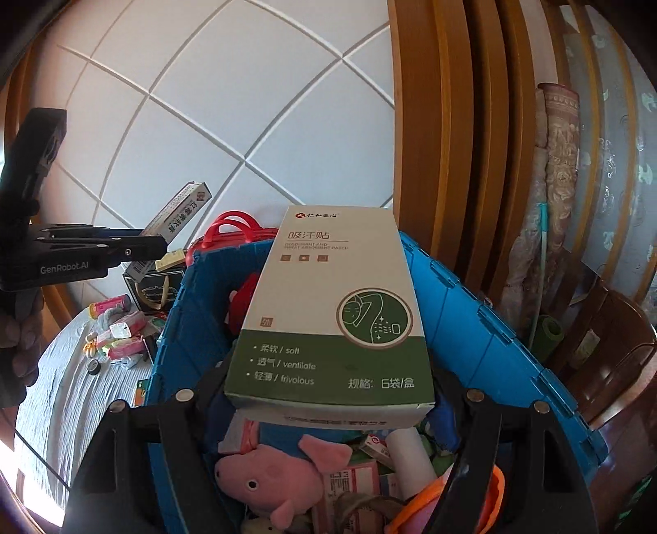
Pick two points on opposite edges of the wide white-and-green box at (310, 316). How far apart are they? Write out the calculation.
Real size ≈ 7.6 cm
Edges: (246, 314), (420, 320)
Size in pixels = √((420 - 246)² + (320 - 314)²) = 174 px
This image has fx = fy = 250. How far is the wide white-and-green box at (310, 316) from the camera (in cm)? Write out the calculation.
Depth = focal length × real size / size in pixels = 250 × 7.6 / 174 = 10.9 cm
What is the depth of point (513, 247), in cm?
73.9
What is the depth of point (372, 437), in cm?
29.6
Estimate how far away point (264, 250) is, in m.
0.49
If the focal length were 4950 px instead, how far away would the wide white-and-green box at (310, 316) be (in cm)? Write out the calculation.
Depth = focal length × real size / size in pixels = 4950 × 7.6 / 174 = 216.2 cm
